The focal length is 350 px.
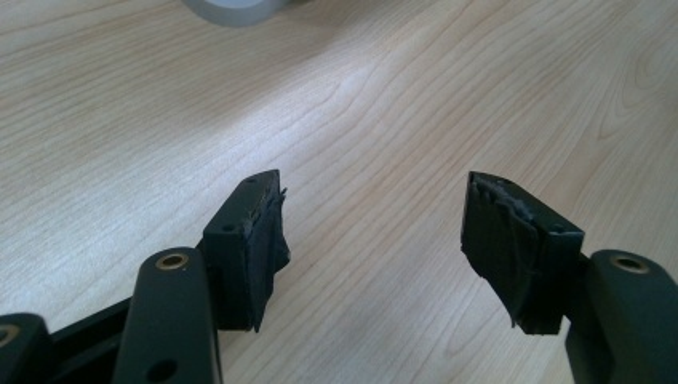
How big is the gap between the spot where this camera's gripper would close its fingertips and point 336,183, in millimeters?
51

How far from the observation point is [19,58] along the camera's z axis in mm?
131

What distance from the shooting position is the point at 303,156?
159 millimetres

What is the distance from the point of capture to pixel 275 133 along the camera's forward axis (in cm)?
15.7

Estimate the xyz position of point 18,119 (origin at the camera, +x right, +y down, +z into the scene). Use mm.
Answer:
(-117, -27, 126)

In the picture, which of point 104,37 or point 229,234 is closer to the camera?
point 229,234

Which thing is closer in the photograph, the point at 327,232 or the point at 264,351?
the point at 264,351

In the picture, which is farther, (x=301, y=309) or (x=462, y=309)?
(x=462, y=309)

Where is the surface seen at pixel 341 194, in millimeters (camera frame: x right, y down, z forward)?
(1, 1, 160)

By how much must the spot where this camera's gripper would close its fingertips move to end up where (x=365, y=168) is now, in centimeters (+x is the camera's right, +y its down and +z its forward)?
(0.3, -1.3, 5.6)

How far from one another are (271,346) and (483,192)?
9.7 centimetres

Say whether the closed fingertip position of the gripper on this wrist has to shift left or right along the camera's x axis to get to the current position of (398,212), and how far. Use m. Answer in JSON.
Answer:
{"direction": "right", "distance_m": 0.019}

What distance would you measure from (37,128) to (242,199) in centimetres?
10.0

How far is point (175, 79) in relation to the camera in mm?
149

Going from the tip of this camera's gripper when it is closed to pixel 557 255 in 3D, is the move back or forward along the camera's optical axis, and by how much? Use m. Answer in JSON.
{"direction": "back", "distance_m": 0.041}

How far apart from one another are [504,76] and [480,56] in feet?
0.066

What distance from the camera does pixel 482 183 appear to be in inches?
3.73

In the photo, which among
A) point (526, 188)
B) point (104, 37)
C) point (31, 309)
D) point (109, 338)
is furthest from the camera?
point (526, 188)

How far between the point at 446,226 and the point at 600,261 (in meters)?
0.108

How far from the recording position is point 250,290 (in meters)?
0.073

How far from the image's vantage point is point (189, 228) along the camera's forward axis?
13.5 centimetres

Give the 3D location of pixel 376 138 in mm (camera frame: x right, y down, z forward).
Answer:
(19, -27, 175)

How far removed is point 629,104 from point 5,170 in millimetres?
364

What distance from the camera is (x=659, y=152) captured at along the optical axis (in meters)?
0.254

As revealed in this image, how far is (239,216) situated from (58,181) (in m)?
0.094

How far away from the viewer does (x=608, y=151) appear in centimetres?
23.4

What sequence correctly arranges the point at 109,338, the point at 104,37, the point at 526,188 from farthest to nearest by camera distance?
1. the point at 526,188
2. the point at 104,37
3. the point at 109,338
